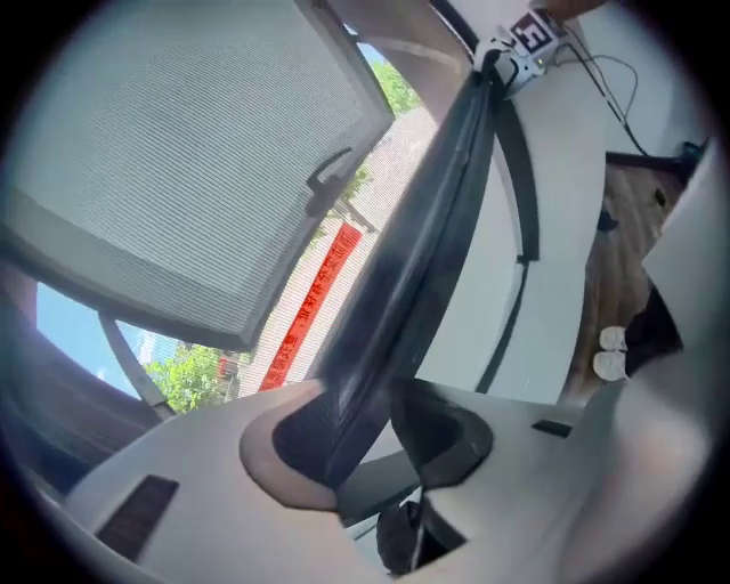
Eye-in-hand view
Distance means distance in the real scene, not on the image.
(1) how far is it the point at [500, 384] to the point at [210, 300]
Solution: 104 cm
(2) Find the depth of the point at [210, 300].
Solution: 28 cm
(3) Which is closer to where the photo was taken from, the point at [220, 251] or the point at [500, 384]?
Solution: The point at [220, 251]
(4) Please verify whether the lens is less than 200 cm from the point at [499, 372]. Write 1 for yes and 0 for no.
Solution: 1
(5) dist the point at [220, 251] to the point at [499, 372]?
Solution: 105 cm
